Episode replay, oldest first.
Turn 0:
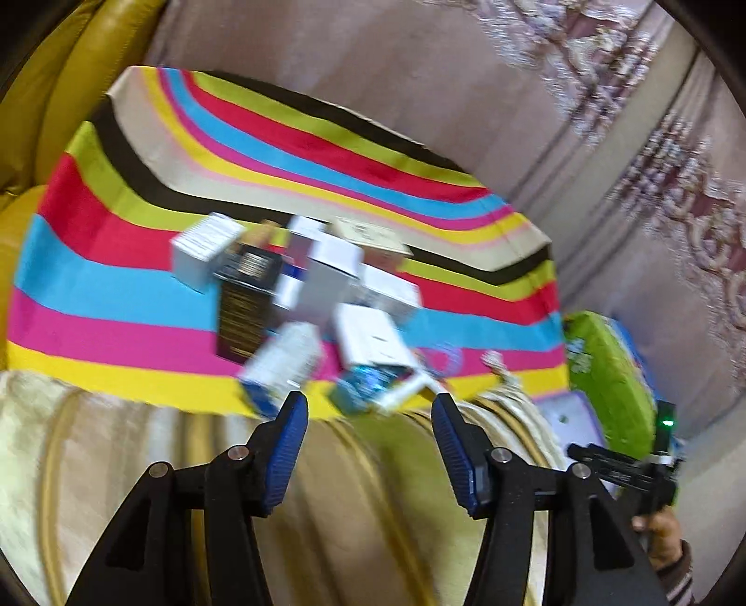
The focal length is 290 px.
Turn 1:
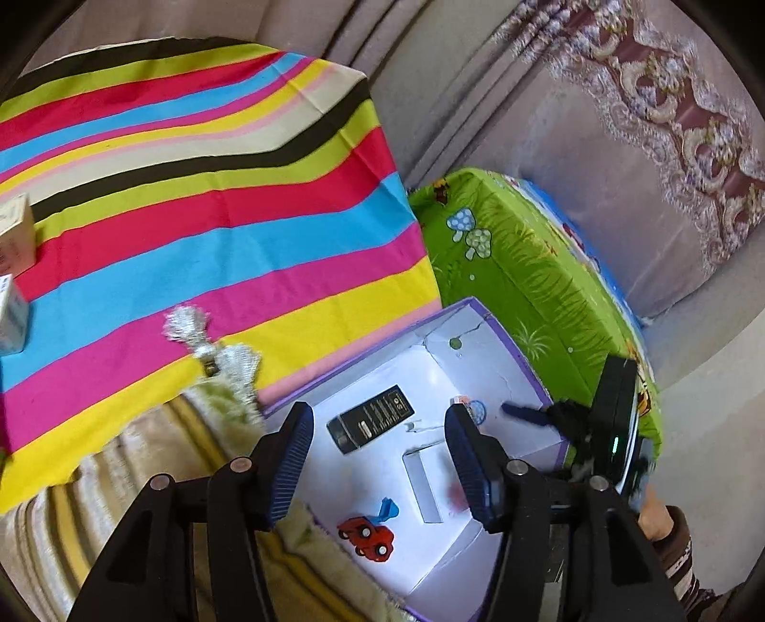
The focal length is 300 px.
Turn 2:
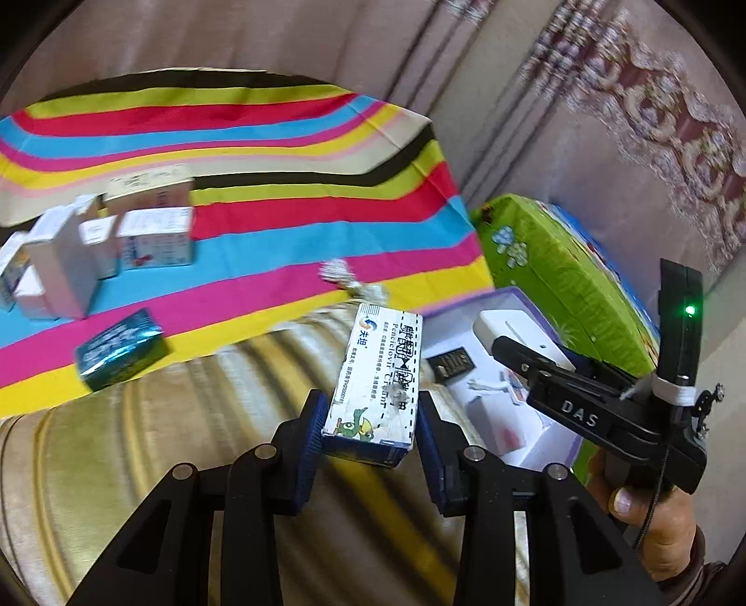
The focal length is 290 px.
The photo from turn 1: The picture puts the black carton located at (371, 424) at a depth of 27.9 centimetres.
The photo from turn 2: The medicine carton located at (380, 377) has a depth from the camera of 10.6 centimetres.
